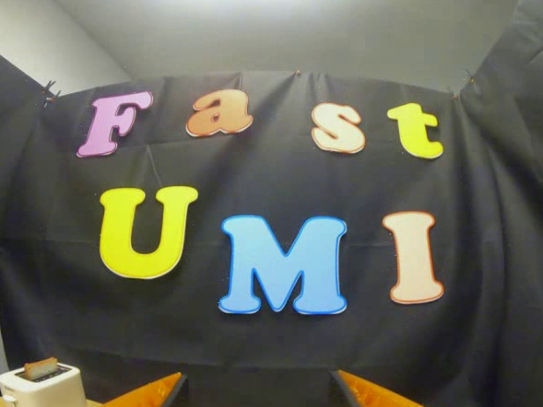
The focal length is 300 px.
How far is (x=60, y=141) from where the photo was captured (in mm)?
1012

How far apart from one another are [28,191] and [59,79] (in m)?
1.456

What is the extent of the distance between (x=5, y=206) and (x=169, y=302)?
2.916 ft

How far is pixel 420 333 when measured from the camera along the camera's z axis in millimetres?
679

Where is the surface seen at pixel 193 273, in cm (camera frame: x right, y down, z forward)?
(-21.2, 21.4, 77.4)

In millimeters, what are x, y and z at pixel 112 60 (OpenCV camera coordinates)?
(-1472, -1716, 2353)

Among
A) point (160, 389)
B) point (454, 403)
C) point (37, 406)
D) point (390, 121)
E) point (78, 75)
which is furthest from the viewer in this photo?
point (78, 75)

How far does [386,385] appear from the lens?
0.623 metres

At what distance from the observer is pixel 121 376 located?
2.130 ft

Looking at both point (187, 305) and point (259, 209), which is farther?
point (259, 209)

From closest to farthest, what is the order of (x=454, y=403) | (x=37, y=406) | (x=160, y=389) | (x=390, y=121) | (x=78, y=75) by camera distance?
(x=160, y=389), (x=37, y=406), (x=454, y=403), (x=390, y=121), (x=78, y=75)

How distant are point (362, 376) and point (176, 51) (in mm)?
2997

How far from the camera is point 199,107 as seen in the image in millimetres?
1026

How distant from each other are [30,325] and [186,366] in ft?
1.999

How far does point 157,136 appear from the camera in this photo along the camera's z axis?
3.199 ft

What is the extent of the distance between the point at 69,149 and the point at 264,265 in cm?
91.9

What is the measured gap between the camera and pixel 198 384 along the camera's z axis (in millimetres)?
645

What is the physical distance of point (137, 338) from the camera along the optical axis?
700mm

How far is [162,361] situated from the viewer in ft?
2.205

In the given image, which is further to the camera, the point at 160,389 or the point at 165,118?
the point at 165,118

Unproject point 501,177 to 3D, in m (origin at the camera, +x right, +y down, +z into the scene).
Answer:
(0.760, -0.149, 0.795)

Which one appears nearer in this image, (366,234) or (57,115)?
(366,234)

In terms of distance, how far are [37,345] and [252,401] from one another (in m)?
0.763
